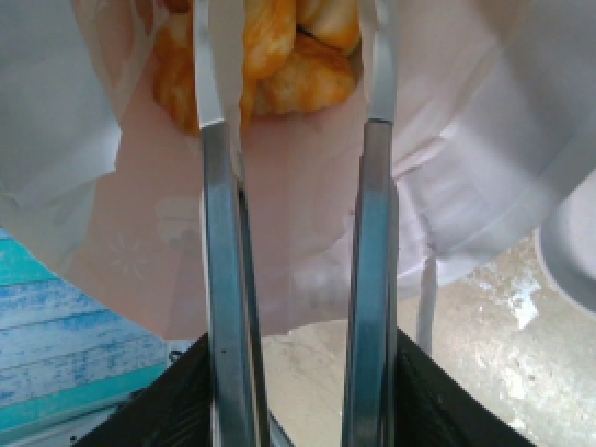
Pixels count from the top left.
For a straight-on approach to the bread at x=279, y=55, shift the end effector 1.4 centimetres left and 6.1 centimetres up.
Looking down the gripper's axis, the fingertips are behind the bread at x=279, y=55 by 14.7 centimetres.
